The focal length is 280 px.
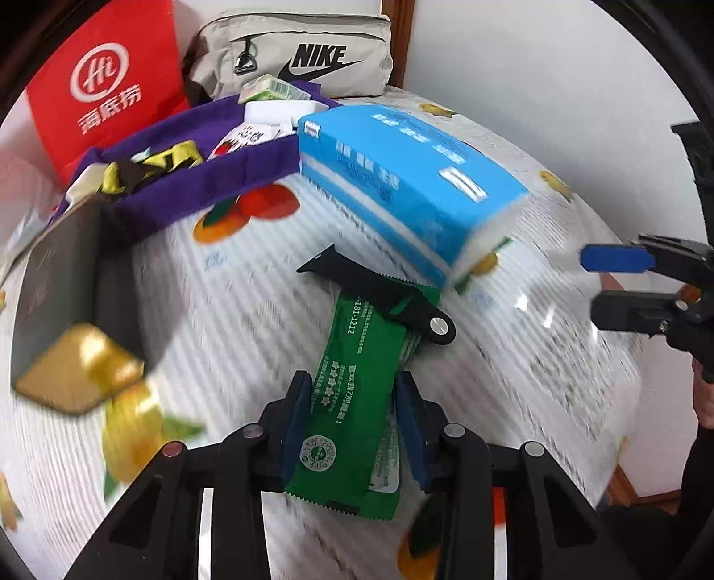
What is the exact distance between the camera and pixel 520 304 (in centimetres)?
16.0

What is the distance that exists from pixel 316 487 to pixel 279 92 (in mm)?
345

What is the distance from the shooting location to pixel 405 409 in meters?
0.099

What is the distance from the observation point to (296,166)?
0.208 metres

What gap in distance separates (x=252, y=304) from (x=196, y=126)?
0.999 ft

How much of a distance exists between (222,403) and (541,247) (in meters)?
0.259

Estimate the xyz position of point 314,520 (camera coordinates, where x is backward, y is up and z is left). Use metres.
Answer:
(-0.093, -0.092, 0.017)

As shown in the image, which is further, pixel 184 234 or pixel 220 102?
pixel 220 102

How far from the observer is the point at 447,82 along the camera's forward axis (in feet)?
1.441

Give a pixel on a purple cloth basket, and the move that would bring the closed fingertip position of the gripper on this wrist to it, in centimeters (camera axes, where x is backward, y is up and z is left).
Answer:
(213,179), offset (-4.2, 13.4, 10.5)

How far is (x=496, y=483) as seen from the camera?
6.0cm

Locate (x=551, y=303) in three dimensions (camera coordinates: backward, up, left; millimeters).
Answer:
(-163, 5, -146)

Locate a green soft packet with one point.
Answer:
(357, 388)

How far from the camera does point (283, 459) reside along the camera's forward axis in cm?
6.9

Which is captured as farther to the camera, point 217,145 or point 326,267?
point 217,145

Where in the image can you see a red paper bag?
(111,76)

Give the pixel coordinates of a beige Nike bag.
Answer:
[298, 54]

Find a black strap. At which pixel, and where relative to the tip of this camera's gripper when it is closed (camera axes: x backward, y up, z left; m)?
[379,295], offset (-0.011, 0.042, -0.014)

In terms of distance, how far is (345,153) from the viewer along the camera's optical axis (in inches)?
6.00

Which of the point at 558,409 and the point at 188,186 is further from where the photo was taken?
the point at 188,186

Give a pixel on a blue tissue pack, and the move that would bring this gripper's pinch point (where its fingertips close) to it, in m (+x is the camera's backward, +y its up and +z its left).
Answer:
(401, 179), offset (-0.001, 0.103, -0.026)

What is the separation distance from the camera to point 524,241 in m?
0.195

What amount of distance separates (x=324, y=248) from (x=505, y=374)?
0.439ft
